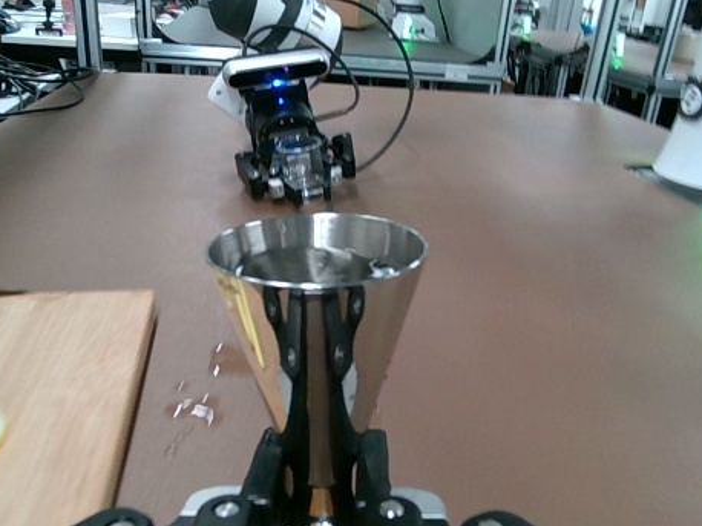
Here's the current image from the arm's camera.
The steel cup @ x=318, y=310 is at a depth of 11 centimeters.
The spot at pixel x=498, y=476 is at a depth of 31 centimeters.
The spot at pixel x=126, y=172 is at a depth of 71 centimeters.
